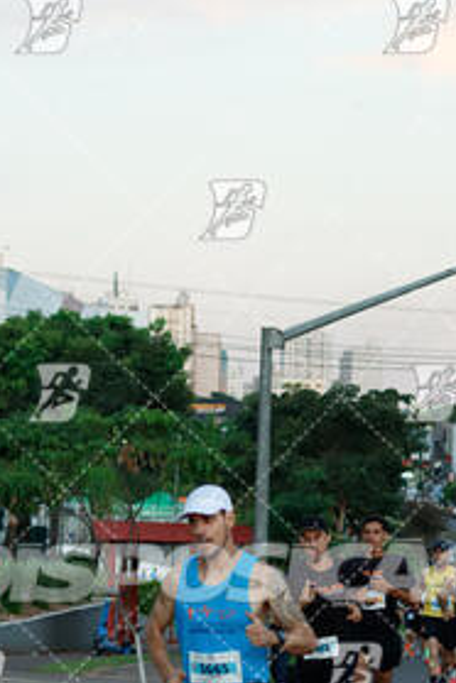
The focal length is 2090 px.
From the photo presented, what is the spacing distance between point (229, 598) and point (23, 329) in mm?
55689

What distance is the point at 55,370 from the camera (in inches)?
2580

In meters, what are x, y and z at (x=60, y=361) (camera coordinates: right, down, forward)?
(-5.49, 0.64, 68.47)

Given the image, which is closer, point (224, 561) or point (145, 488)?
point (224, 561)

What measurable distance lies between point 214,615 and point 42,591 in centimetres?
3914

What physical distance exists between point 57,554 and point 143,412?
530 cm

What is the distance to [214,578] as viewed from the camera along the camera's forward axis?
9.30 m

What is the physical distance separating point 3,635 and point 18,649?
1.41 ft

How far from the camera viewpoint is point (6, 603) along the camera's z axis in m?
43.1

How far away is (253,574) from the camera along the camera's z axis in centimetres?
929

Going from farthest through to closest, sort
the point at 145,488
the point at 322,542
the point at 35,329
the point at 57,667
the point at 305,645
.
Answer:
the point at 35,329 → the point at 145,488 → the point at 57,667 → the point at 322,542 → the point at 305,645

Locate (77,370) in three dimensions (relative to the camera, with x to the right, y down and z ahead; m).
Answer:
(-4.82, 0.94, 66.90)

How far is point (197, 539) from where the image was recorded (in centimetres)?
941

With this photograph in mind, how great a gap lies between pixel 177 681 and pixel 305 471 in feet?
222

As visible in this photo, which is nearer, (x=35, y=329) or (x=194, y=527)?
(x=194, y=527)

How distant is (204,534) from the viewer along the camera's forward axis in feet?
30.3

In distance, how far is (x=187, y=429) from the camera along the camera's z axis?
59321 mm

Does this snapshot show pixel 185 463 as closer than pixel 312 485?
Yes

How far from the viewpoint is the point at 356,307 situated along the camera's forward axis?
23780 millimetres

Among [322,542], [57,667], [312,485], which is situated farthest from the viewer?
[312,485]

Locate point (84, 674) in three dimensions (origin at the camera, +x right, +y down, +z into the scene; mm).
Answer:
(-2133, 4956, 30926)

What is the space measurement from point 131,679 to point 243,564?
21293mm

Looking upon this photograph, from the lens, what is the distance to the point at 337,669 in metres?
15.8
